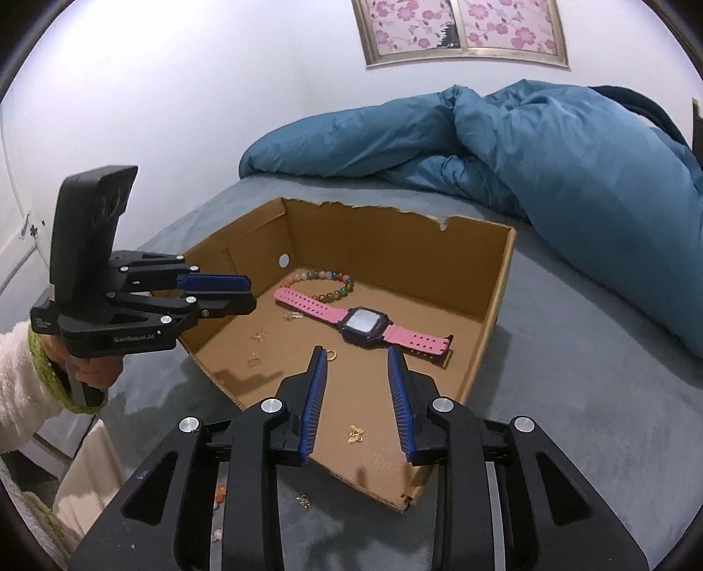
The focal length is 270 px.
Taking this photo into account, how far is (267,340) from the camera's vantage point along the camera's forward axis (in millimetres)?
288

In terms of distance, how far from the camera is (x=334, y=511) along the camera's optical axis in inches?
5.74

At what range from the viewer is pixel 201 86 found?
1.102 meters

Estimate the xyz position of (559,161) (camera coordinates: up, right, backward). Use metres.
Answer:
(0.148, 0.233, -0.224)

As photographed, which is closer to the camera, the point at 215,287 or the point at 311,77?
the point at 215,287

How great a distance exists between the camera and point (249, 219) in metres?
0.310

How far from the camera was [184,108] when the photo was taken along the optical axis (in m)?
1.082

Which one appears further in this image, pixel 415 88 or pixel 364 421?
pixel 415 88

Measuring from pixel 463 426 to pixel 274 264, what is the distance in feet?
1.119

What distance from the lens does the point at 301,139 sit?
2.223ft

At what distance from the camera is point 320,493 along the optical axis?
157mm

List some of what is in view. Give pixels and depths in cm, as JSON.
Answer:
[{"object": "small gold charm", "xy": [303, 501], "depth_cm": 15.2}, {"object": "gold butterfly charm", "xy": [356, 434], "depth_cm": 19.5}]

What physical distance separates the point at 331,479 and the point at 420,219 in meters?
0.237

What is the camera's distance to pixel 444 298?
28.1cm

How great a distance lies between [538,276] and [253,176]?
0.954 m

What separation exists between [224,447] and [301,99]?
2.359 m

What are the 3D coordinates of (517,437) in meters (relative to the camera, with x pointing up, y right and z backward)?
(-0.043, 0.046, -0.061)

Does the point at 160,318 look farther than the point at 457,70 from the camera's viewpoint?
No
